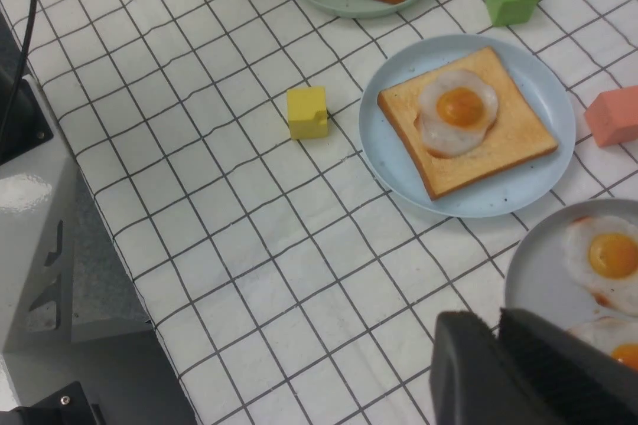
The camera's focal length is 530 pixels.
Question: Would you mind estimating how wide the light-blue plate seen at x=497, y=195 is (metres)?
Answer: About 0.186 m.

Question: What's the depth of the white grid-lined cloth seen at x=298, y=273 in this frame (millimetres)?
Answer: Its depth is about 467 mm.

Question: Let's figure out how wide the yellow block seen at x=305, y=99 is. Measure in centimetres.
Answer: Something like 3.6 cm.

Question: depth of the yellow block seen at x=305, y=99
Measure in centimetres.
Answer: That's 49.0 cm.

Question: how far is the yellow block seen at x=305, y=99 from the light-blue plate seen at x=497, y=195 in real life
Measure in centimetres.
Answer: Around 19.0 cm.

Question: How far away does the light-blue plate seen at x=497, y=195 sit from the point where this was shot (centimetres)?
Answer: Estimated at 47.1 cm.

